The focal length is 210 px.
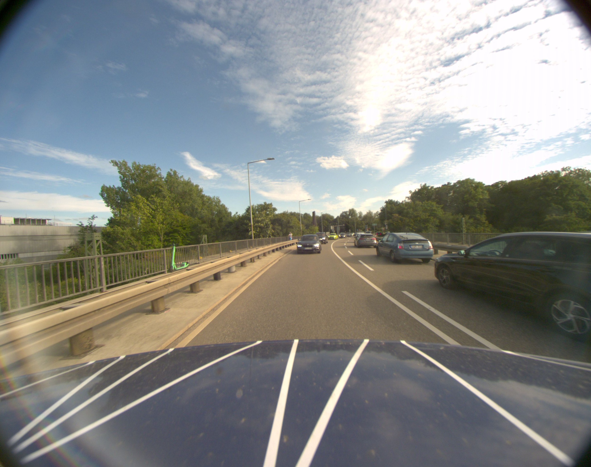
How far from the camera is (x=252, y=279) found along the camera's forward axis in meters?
7.54

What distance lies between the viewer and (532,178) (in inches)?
2402

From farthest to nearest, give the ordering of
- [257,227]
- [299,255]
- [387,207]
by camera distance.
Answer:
1. [387,207]
2. [257,227]
3. [299,255]

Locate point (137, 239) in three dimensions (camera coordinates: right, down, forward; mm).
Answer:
(-30640, 821, 40033)

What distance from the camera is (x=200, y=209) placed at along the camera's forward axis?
6361cm

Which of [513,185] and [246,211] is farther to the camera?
[513,185]

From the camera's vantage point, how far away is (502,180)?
210ft

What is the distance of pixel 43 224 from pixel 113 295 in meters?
105

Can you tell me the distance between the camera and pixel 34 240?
68.8 meters

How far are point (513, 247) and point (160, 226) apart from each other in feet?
154

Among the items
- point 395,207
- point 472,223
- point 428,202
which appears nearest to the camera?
point 472,223

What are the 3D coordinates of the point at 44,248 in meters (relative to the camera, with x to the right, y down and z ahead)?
(-86.35, 4.48, 71.00)

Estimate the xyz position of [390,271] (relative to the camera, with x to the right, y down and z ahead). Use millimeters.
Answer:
(3975, 1483, 8772)

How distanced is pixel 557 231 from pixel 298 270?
194ft

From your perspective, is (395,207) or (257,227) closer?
(257,227)

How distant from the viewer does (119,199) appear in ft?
201

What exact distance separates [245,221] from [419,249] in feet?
125

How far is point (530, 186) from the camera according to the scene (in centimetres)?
5883

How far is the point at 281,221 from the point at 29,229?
8707cm

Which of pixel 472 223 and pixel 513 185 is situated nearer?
pixel 472 223

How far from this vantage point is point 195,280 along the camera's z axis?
4.93 meters

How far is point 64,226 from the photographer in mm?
76445

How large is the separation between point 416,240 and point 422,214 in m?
50.8
